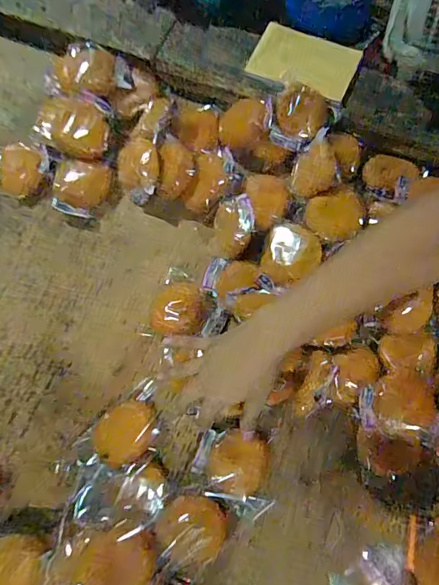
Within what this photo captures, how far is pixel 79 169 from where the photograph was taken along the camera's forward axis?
75.2 cm

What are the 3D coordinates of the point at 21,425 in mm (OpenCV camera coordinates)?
(-259, 182, 678)

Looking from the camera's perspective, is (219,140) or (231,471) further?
(219,140)

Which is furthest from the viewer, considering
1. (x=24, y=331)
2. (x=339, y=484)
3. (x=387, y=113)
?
(x=24, y=331)

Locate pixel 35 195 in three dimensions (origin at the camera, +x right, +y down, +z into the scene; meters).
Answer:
(-0.278, -0.158, 0.775)

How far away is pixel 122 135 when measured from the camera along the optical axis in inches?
29.05

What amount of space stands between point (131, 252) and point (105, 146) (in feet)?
0.559

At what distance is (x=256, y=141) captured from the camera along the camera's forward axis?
26.76 inches

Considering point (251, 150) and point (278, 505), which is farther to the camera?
point (251, 150)

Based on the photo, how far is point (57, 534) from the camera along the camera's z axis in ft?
1.919

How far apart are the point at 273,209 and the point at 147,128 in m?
0.240

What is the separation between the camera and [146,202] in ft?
2.325

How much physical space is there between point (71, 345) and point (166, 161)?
304 millimetres

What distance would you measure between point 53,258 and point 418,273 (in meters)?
0.565

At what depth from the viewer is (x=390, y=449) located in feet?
1.782

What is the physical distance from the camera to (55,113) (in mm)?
784

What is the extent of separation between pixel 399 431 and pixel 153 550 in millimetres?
336

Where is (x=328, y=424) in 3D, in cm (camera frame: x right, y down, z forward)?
(15.4, 17.8, 57.5)

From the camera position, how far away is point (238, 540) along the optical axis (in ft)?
1.859

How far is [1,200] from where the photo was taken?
0.789 m

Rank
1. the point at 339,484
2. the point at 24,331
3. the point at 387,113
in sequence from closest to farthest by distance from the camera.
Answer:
the point at 339,484 < the point at 387,113 < the point at 24,331

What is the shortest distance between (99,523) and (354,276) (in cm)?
45.3

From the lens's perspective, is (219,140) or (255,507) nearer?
(255,507)
